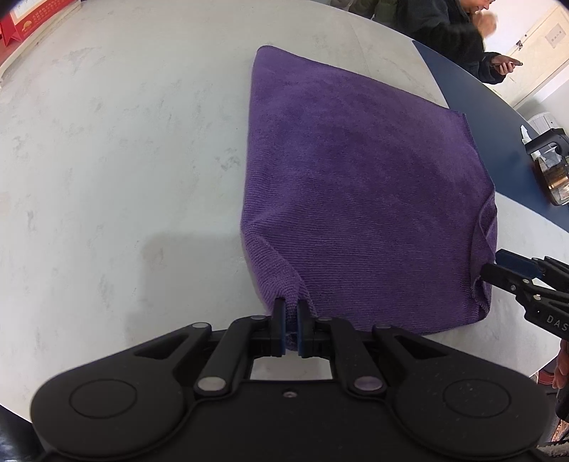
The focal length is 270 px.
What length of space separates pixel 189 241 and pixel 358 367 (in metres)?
0.147

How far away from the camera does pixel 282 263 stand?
165 mm

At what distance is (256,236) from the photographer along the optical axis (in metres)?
0.179

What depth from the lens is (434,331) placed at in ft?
0.666

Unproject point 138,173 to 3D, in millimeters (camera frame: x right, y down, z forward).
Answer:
(-118, -56, 181)

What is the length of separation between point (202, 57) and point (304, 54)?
12.8 centimetres

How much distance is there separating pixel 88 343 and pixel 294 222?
0.175 meters

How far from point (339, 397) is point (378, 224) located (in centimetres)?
17.9

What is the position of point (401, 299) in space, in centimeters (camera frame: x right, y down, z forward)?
(9.1, 4.4, 20.1)

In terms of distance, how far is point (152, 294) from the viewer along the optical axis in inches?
6.31

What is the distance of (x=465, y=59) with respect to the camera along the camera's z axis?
2.041 ft

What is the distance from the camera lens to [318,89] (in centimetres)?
24.8

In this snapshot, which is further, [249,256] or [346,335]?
[249,256]

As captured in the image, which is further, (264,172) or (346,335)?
(264,172)

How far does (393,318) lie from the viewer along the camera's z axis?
0.194 metres

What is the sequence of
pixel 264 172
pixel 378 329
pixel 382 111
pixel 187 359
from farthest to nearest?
pixel 382 111, pixel 264 172, pixel 378 329, pixel 187 359

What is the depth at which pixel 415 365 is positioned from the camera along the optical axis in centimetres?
6.3
